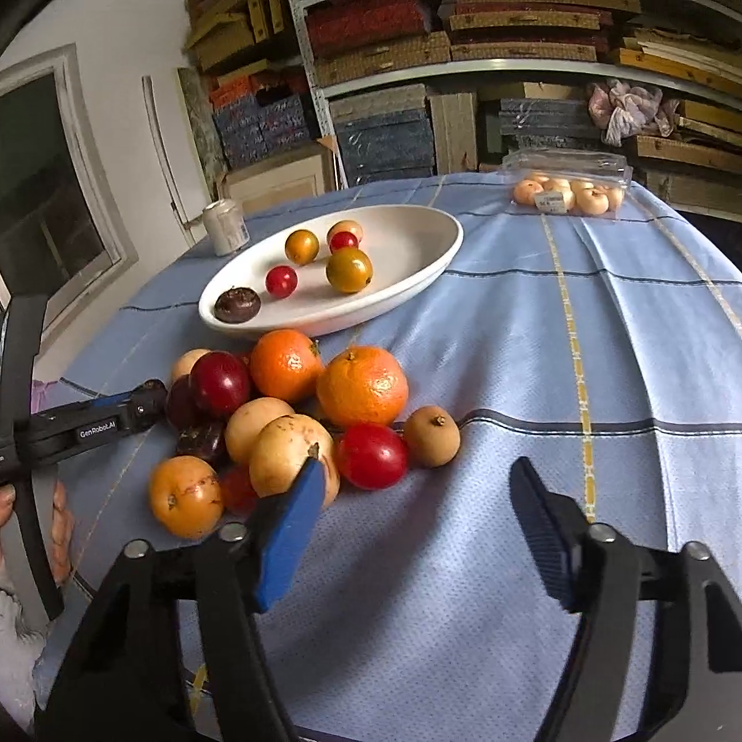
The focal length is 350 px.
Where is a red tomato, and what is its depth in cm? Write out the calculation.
Pixel: (371, 454)
Opposite edges: (335, 456), (407, 456)
Apparent size = 407 − 335 = 72 px
True size ≈ 3.2 cm
Depth = focal length × true size ÷ apparent size = 350 × 3.2 ÷ 72 = 15.6 cm
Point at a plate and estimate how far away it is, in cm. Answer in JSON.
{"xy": [410, 246], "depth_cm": 34.2}
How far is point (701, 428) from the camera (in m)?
0.145
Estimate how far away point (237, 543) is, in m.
0.065
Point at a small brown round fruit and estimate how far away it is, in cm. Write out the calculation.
Pixel: (428, 431)
Opposite edges: (420, 408), (444, 463)
Apparent size = √((444 − 420)² + (463 − 408)²) = 60 px
True size ≈ 2.8 cm
Depth = focal length × true size ÷ apparent size = 350 × 2.8 ÷ 60 = 16.3 cm
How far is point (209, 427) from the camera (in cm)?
18.0
